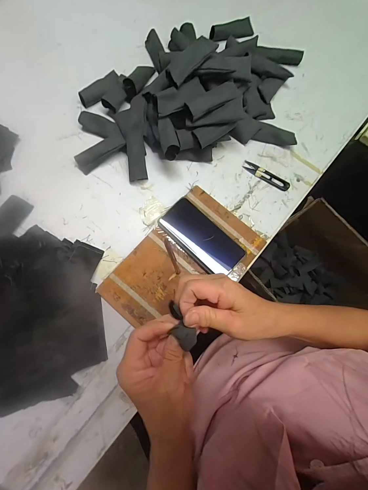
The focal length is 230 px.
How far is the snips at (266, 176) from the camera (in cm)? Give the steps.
Opposite edges: (243, 163), (288, 189)
Actual size parallel to the image plane ≈ 10.5 cm
Size in the image = √((288 - 243)² + (189 - 163)²) = 52 px
Depth = focal length · actual size / size in the image = 230 · 10.5 / 52 = 46.4 cm
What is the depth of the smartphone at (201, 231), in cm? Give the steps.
Opposite edges: (166, 211), (232, 269)
Actual size parallel to the image plane ≈ 16.2 cm
Size in the image = √((232 - 166)² + (269 - 211)²) = 88 px
Depth = focal length · actual size / size in the image = 230 · 16.2 / 88 = 42.3 cm
